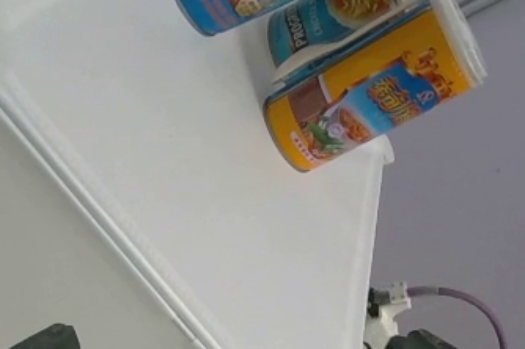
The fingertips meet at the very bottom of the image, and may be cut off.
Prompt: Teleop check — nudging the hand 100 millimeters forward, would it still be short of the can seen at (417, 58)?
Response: Yep

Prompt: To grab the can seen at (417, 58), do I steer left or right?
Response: Right

